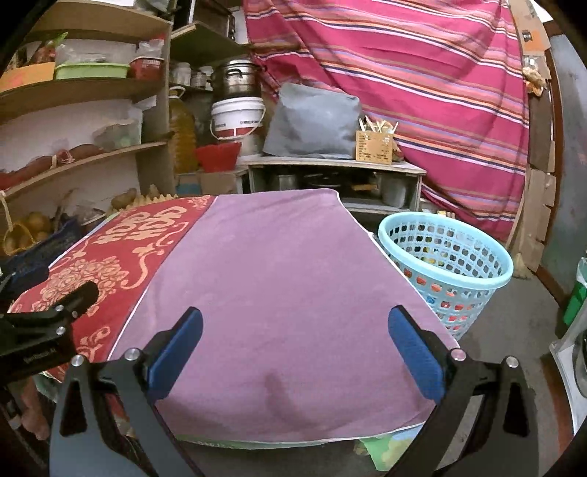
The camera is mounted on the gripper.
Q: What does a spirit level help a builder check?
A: whether a surface is level
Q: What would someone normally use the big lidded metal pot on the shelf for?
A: cooking food
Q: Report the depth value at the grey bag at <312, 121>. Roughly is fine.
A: 35in.
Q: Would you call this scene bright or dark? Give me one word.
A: bright
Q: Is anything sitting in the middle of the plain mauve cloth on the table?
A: No, the middle of the mauve cloth is empty.
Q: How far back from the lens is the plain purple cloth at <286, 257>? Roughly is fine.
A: 12in.
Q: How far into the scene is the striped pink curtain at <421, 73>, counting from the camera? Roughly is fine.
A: 33in.
